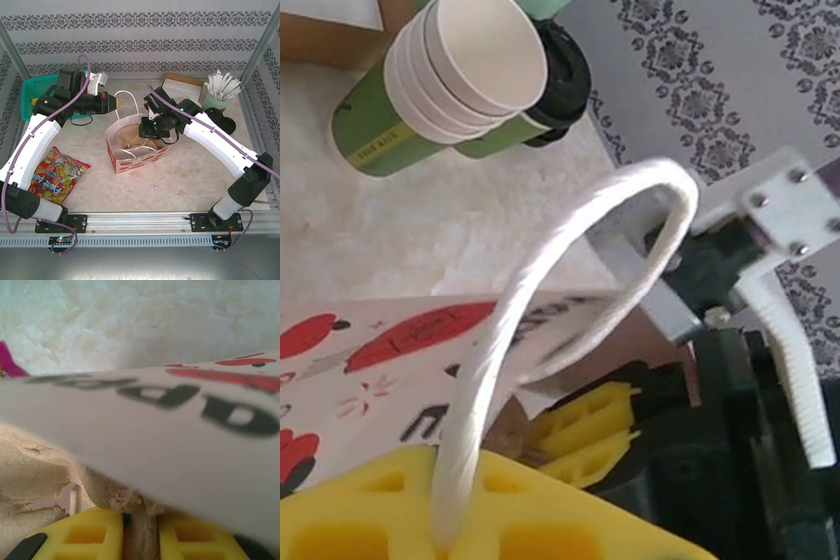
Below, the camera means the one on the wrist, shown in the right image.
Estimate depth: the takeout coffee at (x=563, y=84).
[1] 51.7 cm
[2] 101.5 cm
[1] 51.7 cm
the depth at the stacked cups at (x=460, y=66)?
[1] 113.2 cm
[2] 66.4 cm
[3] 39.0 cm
[3] 39.0 cm
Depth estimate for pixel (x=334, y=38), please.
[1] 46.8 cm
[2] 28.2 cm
[1] 46.8 cm
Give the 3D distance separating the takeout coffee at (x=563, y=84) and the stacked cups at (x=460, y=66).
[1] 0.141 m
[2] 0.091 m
[1] 0.141 m
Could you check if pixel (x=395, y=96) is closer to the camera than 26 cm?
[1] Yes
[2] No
[2] No
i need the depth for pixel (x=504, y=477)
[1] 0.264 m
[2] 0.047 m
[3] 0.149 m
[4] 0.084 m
[4] 0.084 m
